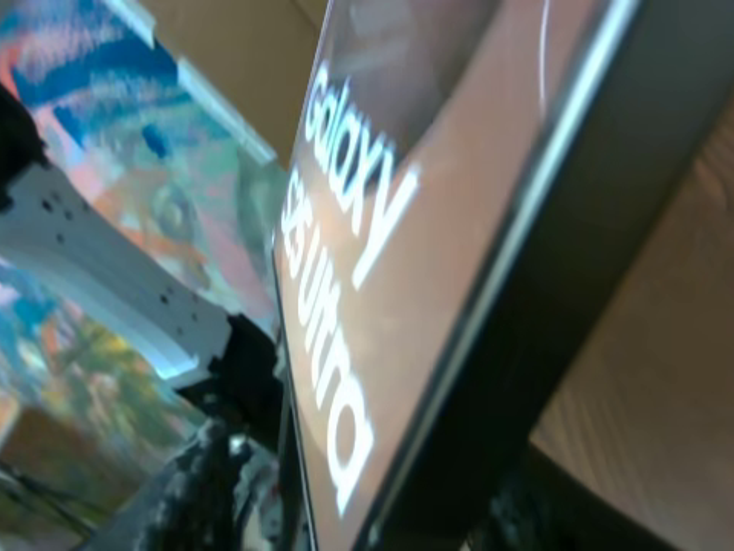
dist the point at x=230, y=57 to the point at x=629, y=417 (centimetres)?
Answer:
76.8 cm
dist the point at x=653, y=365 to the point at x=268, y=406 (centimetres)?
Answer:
30.5 cm
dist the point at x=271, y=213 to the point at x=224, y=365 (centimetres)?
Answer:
63.3 cm
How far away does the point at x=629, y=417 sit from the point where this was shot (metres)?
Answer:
0.345 m
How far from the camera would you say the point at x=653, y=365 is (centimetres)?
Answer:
35.7 cm
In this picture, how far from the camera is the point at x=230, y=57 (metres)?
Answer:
0.809 m
